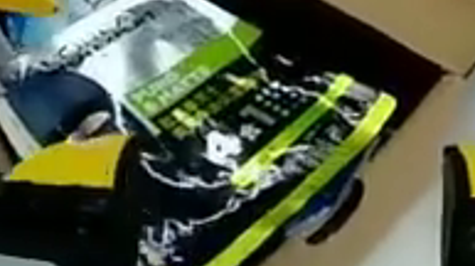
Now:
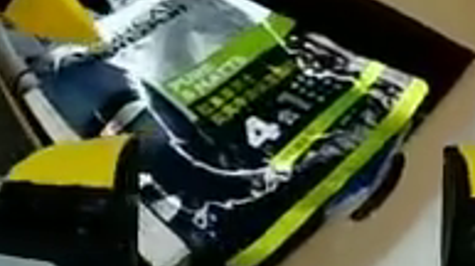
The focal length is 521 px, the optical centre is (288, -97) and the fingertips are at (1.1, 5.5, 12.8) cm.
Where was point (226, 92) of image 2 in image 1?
[188, 105]
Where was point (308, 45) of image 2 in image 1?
[275, 56]
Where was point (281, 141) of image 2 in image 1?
[243, 157]
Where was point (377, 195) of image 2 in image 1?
[337, 217]
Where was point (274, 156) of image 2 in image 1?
[235, 172]
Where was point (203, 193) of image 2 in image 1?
[162, 209]
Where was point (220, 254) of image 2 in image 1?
out of view
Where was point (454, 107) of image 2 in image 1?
[424, 121]
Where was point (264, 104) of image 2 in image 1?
[227, 118]
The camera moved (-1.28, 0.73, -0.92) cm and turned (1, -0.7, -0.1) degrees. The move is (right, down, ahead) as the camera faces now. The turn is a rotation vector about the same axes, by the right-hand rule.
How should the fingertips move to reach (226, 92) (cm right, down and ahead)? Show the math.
Match in image 1: (188, 105)
Lens distortion: too large to triangulate
Depth: about 21.8 cm
Right of the camera: about -2.7 cm
Down from the camera: about 8.4 cm
Offset = (right, down, depth) - fingertips = (-2.7, 8.4, 21.8) - (1.1, 5.5, 12.8) = (-3.8, 2.9, 9.0) cm
If I closed now, would that point be between the fingertips? no
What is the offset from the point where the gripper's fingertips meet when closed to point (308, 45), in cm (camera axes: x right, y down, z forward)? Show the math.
Match in image 1: (275, 56)
Lens distortion: small
Corrected for the turn = (275, 56) rotated by (-1, 0.7, 0.1) degrees = (281, 66)
Parallax in x = 281 - 308 = -27 px
Pixels from centre = 281 - 288 = -7 px
Depth = (focal length * move right - pixels from centre * move ahead) / parallax = (521 * (-1.28) - (-7) * (-0.92)) / (-27) = (-666.88 - 6.44) / (-27) = -673.32 / (-27) = 24.9 cm
Right of the camera: about 1.0 cm
Down from the camera: about 7.0 cm
Offset = (right, down, depth) - fingertips = (1.0, 7.0, 24.9) - (1.1, 5.5, 12.8) = (-0.1, 1.5, 12.1) cm
If I closed now, would that point be between the fingertips? no
